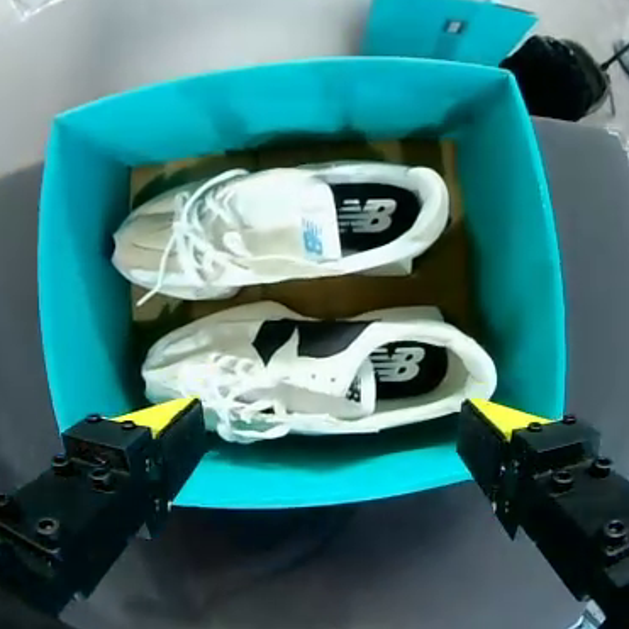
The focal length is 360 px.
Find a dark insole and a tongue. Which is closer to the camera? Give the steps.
Dark insole: pixel (378, 212), depth ≈ 28.7 cm
Tongue: pixel (283, 207), depth ≈ 23.8 cm
Depths: 23.8 < 28.7
Closer to the camera: tongue
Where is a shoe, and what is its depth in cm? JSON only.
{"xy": [272, 372], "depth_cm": 23.9}
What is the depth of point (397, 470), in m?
0.238
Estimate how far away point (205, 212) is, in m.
0.244
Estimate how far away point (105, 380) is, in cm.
25.9
